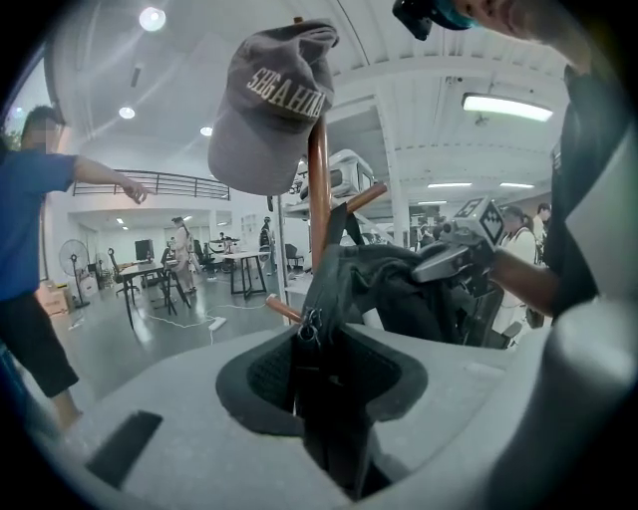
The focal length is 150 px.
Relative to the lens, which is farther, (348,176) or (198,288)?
(198,288)

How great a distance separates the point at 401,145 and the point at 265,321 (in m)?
3.707

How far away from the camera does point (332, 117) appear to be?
23.30 inches

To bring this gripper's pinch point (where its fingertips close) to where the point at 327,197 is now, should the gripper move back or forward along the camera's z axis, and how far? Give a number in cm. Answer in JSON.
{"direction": "forward", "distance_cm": 9.4}

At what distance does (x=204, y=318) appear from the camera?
5.407 ft

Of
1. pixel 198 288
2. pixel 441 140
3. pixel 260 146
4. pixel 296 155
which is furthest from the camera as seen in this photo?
pixel 198 288

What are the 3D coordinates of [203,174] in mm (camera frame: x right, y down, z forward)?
(-4044, -2688, 4193)

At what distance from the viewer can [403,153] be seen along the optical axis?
252.0 centimetres

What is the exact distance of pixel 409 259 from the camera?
0.652ft

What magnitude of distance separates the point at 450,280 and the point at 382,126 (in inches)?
24.32

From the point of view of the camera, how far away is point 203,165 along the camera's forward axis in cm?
409.2

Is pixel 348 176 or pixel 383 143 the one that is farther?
pixel 383 143

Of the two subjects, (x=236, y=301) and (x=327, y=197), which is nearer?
(x=327, y=197)

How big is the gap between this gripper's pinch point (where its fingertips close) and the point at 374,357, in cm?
5.1

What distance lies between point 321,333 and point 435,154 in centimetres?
373.8

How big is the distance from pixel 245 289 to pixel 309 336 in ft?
9.590

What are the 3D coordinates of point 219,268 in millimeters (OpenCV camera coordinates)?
(-3080, 537, 4169)

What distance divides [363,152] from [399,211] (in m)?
0.668

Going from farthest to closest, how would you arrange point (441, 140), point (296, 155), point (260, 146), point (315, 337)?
point (441, 140)
point (296, 155)
point (260, 146)
point (315, 337)

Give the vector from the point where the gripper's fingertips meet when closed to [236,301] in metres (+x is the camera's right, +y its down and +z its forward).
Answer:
(-1.367, 0.776, 2.130)

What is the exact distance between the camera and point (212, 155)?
13.6 centimetres

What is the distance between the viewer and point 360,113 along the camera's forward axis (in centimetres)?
53.5

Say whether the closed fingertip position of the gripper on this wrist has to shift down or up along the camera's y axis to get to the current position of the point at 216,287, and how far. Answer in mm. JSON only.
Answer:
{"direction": "down", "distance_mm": 730}

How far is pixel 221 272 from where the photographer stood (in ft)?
13.094

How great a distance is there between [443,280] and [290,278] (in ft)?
2.666

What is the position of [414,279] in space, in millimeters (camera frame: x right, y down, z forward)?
(133, 40, 190)

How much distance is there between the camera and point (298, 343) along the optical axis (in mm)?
87
